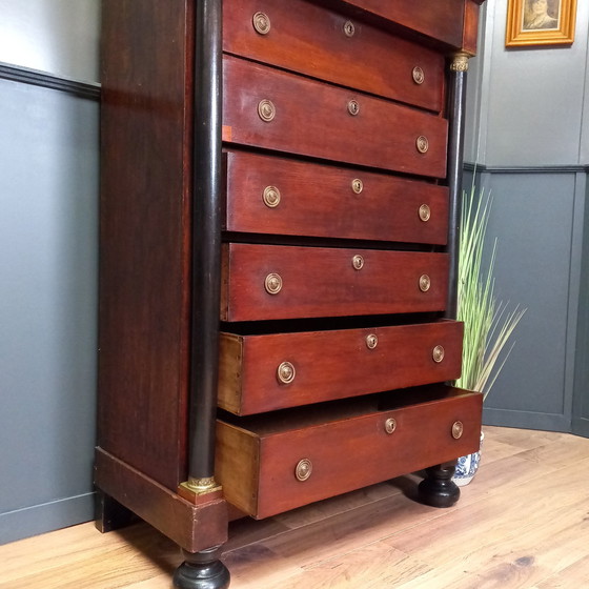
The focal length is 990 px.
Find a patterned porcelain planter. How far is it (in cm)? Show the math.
Position in the image: (467, 466)
Opposite edges: (458, 485), (484, 434)
Apparent size = √((484 - 458)² + (485 - 434)²) = 57 px
Physical size ≈ 17.9 cm
Distance from the camera = focal length · physical size / apparent size = 990 · 17.9 / 57 = 310.9 cm
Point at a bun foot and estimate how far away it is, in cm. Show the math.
Position in the image: (439, 486)
Opposite edges: (433, 506), (446, 464)
Apparent size = √((446 - 433)² + (506 - 464)²) = 44 px
Physical size ≈ 13.1 cm
Distance from the camera = focal length · physical size / apparent size = 990 · 13.1 / 44 = 294.8 cm
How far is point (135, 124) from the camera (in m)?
2.522
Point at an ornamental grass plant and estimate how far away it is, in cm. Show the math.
Position in the image: (481, 302)
Opposite edges: (472, 184), (485, 397)
Apparent size = √((485 - 472)² + (397 - 184)²) = 213 px
Physical size ≈ 73.1 cm
Distance from the camera = focal length · physical size / apparent size = 990 · 73.1 / 213 = 339.8 cm
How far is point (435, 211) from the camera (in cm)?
280.5
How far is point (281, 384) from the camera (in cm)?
240.8
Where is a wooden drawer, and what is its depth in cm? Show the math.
Position in the image: (338, 448)
Opposite edges: (216, 473), (479, 421)
Apparent size = √((479 - 216)² + (473 - 421)²) = 268 px
Physical size ≈ 67.9 cm
Distance from the camera = focal length · physical size / apparent size = 990 · 67.9 / 268 = 250.8 cm
